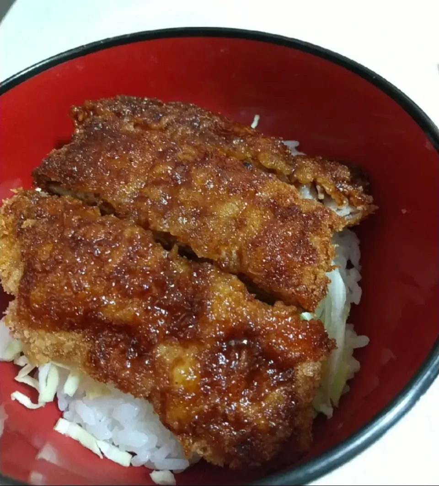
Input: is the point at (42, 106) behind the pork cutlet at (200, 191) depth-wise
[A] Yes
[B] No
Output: [A]
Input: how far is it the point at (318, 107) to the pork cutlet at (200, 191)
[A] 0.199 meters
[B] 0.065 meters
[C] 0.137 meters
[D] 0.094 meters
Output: [B]
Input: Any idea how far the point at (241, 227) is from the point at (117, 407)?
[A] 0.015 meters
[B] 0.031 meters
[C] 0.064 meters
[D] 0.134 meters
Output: [C]
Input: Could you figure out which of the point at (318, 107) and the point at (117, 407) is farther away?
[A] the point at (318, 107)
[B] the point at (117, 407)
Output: [A]
